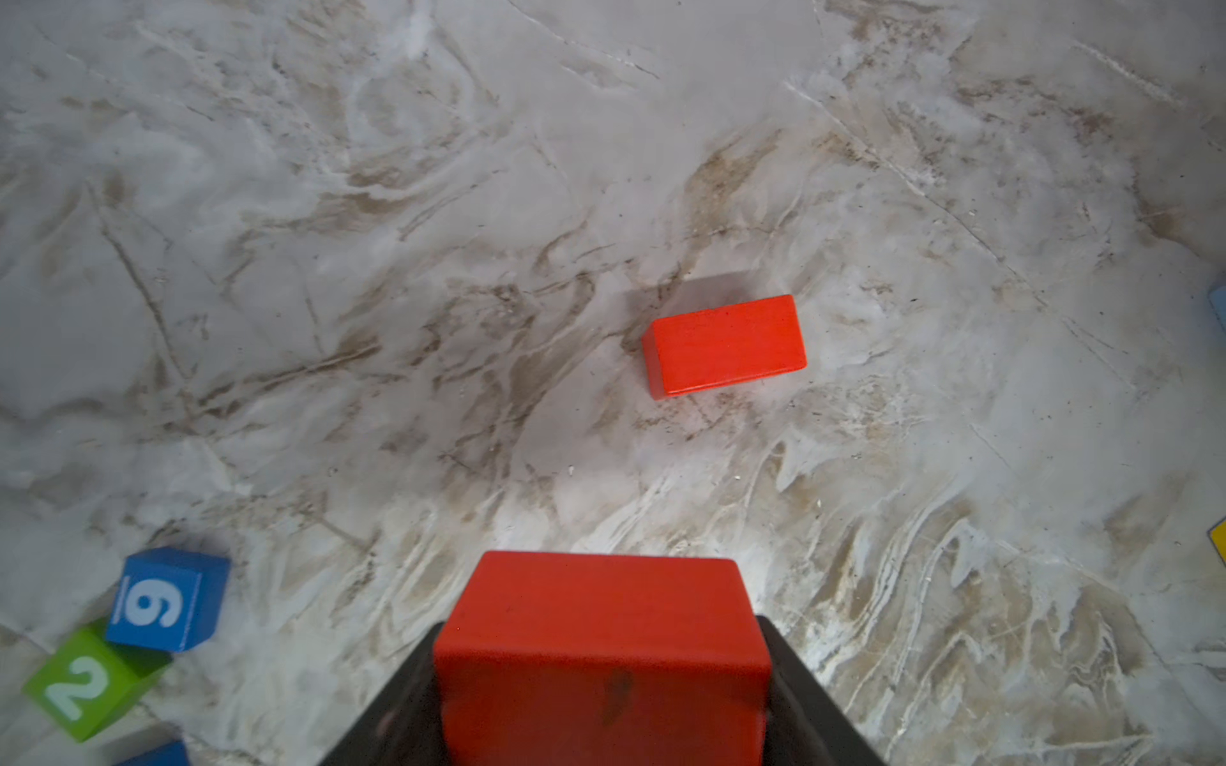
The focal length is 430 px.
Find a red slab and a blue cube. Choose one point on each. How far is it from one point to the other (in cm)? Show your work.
Red slab: at (734, 344), depth ≈ 17.3 cm
Blue cube: at (172, 586), depth ≈ 16.8 cm
Gap across the image ≈ 23.7 cm
Depth gap = 17.3 - 16.8 = 0.5 cm
Total distance = sqrt(gap across the image^2 + depth gap^2) = sqrt(23.7^2 + 0.5^2) = 23.7 cm
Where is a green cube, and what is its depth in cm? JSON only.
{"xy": [104, 671], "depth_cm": 16.5}
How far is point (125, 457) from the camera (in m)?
0.183
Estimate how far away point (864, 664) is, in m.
0.199
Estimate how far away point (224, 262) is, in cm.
19.0
